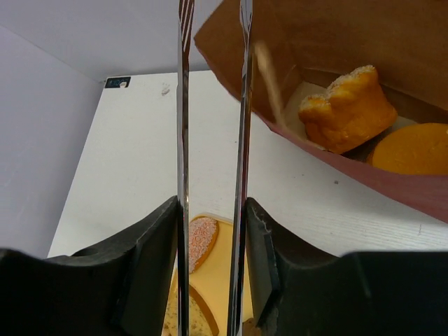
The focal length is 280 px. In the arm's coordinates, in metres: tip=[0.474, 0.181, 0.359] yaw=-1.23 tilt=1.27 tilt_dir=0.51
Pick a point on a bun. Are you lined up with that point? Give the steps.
Bun: at (413, 149)
Where the gripper would land, going straight down: (325, 246)
Error right in the image ≈ 0.132 m
Error up in the image ≈ 0.107 m
Image right, in the arm's axes = (cos(yaw), sin(yaw)) = (cos(-1.23), sin(-1.23)) = (0.334, -0.942)
Image up, in the arm's axes = (-sin(yaw), cos(yaw)) = (0.942, 0.334)
Move = error right · image right + error up · image up = 0.132 · (0.334, -0.942) + 0.107 · (0.942, 0.334) = (0.145, -0.089) m
Goal = tip + move = (0.474, 0.181) + (0.145, -0.089) = (0.619, 0.092) m
Distance to move = √(0.145² + (-0.089)²) = 0.170 m
Lined up (within 0.02 m)? 0.170 ≥ 0.02, so no
